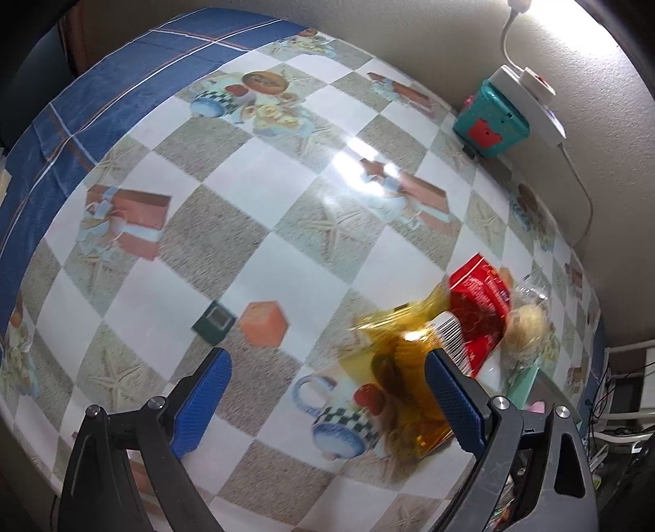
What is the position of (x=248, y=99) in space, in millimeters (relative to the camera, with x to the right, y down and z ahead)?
(-75, -175, 186)

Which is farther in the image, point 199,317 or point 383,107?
point 383,107

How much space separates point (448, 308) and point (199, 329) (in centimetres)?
16.9

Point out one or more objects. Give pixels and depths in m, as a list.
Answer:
- teal container (491, 118): 0.205 m
- wrapped bun (525, 327): 0.180 m
- red packet (479, 311): 0.162 m
- yellow packet (392, 368): 0.171 m

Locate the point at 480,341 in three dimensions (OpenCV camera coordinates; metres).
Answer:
(0.121, 0.047, 0.167)

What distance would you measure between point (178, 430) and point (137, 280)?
121 millimetres

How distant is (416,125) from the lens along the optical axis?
0.238 metres

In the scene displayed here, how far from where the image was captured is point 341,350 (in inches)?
6.47

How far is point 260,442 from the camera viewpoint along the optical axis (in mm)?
137

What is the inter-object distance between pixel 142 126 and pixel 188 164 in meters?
0.083

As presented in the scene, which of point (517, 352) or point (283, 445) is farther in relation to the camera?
point (517, 352)

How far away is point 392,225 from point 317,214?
62mm

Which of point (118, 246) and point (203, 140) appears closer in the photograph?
point (118, 246)

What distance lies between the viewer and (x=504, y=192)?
0.262 metres

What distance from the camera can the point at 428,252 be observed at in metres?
0.200

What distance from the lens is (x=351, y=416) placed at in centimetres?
15.6

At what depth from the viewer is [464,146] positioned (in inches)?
10.16

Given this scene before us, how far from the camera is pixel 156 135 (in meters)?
0.156
